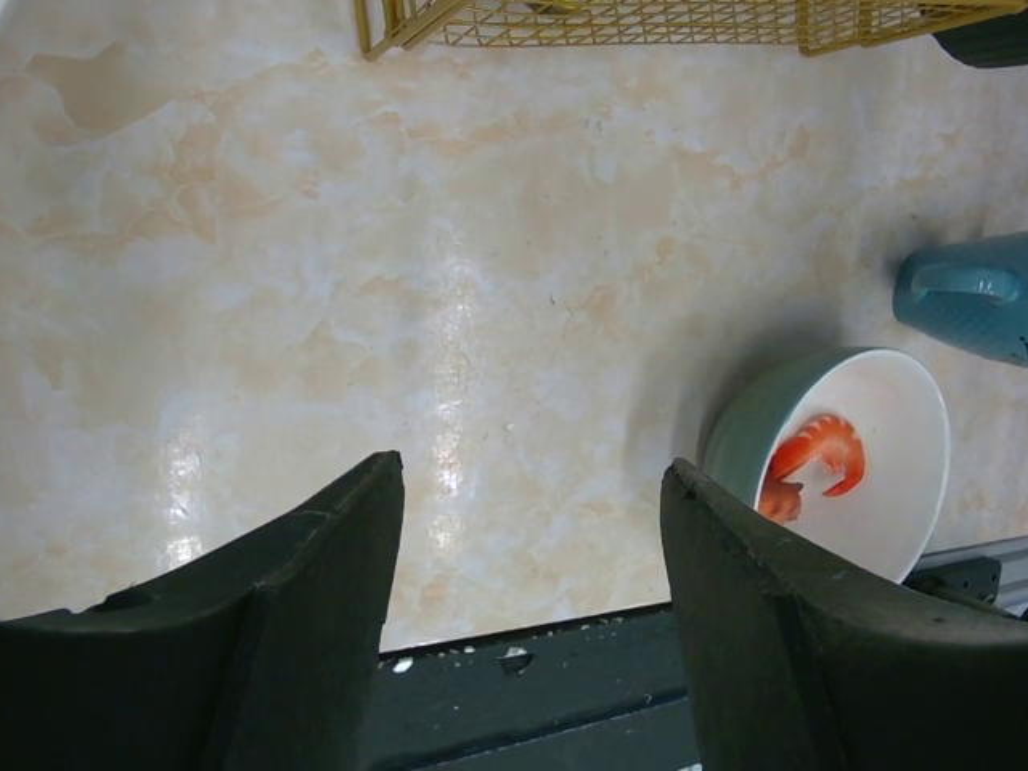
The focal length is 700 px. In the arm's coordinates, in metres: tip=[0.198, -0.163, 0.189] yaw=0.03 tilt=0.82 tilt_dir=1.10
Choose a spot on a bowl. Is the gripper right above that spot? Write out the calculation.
Bowl: at (866, 384)
Spot straight below the gripper: (338, 368)
Offset right in the picture: about 0.294 m
Offset up in the picture: about -0.023 m
Picture right, in the arm's axes = (cos(yaw), sin(yaw)) = (cos(0.03), sin(0.03)) = (1.000, 0.030)
Picture up, in the arm's axes = (-sin(yaw), cos(yaw)) = (-0.030, 1.000)
Move = offset right * picture right + offset up * picture up = 0.294 * (1.000, 0.030) + (-0.023) * (-0.030, 1.000) = (0.295, -0.014) m
Goal = tip + move = (0.198, -0.163) + (0.295, -0.014) = (0.493, -0.177) m
Distance to move = sqrt(0.295^2 + (-0.014)^2) = 0.295 m
Lined up (within 0.02 m)? 0.295 >= 0.02, so no
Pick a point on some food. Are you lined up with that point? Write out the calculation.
Food: at (823, 440)
Spot straight below the gripper: (338, 368)
Offset right in the picture: about 0.284 m
Offset up in the picture: about -0.060 m
Picture right, in the arm's axes = (cos(yaw), sin(yaw)) = (cos(0.03), sin(0.03)) = (1.000, 0.030)
Picture up, in the arm's axes = (-sin(yaw), cos(yaw)) = (-0.030, 1.000)
Move = offset right * picture right + offset up * picture up = 0.284 * (1.000, 0.030) + (-0.060) * (-0.030, 1.000) = (0.286, -0.051) m
Goal = tip + move = (0.198, -0.163) + (0.286, -0.051) = (0.484, -0.214) m
Distance to move = sqrt(0.286^2 + (-0.051)^2) = 0.291 m
Lined up (within 0.02 m)? 0.291 >= 0.02, so no
